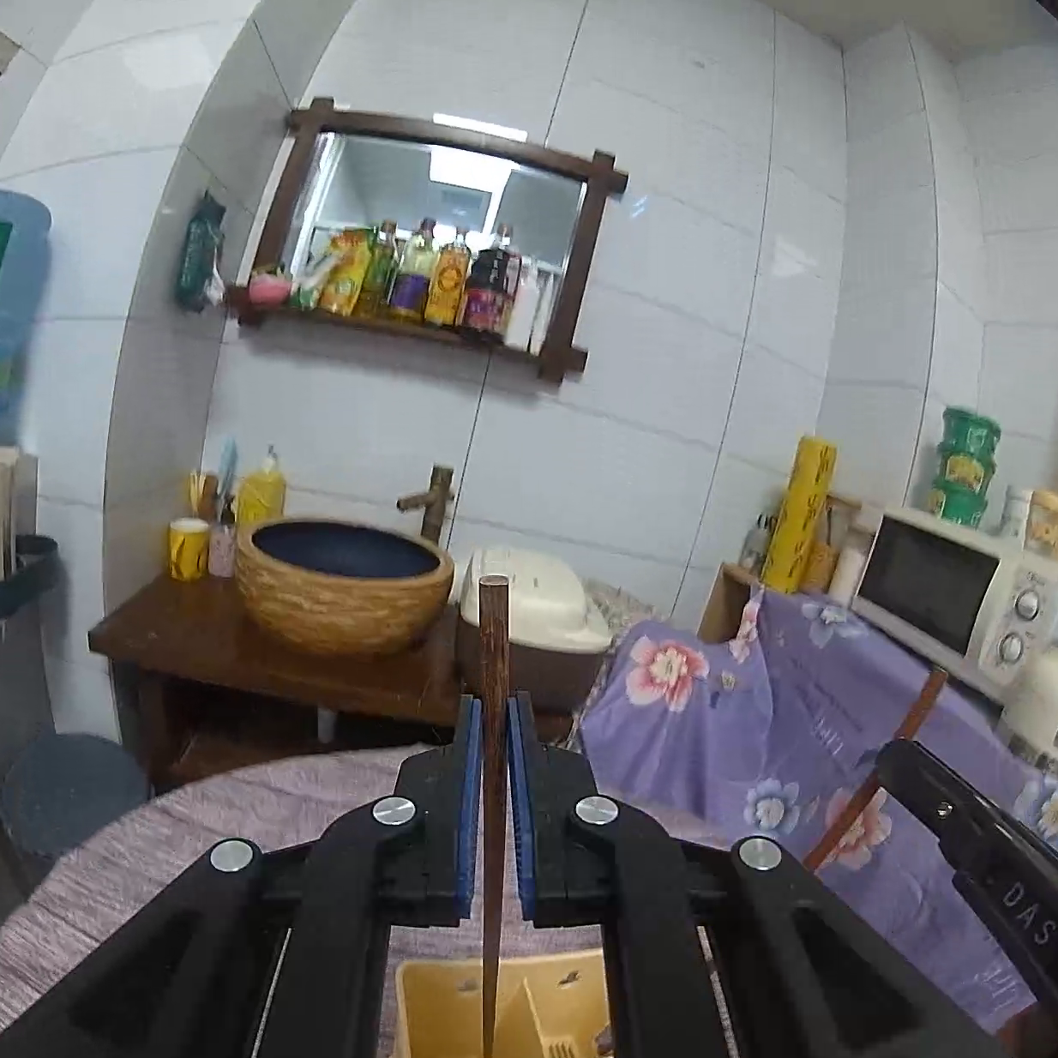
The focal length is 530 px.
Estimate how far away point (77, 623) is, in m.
0.704
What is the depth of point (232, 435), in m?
1.028
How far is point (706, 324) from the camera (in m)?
1.090
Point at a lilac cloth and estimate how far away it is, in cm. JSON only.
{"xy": [169, 850], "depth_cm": 36.2}
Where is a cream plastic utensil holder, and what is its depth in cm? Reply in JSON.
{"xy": [435, 1012], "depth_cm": 21.8}
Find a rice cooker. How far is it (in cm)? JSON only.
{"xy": [538, 601], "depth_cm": 71.7}
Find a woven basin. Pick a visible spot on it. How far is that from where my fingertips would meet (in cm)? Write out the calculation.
Where the fingertips would meet: pixel (494, 712), depth ≈ 13.1 cm
Woven basin: pixel (345, 592), depth ≈ 72.6 cm
Ahead = object depth - fingertip depth = 72.6 - 13.1 = 59.5 cm
Right of the fingertips ≈ -21.2 cm
Down from the fingertips ≈ -1.0 cm
Straight-line distance = √(ahead² + right² + down²) = √(59.5² + (-21.2)² + (-1.0)²) = 63.2 cm
